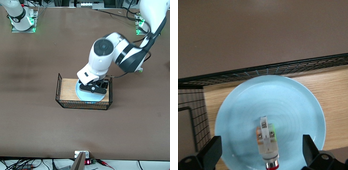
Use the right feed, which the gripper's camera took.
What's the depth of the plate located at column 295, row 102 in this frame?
Around 9.4 in.

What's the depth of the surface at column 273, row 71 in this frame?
Around 8.6 in.

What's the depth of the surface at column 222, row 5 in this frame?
Around 16.1 in.

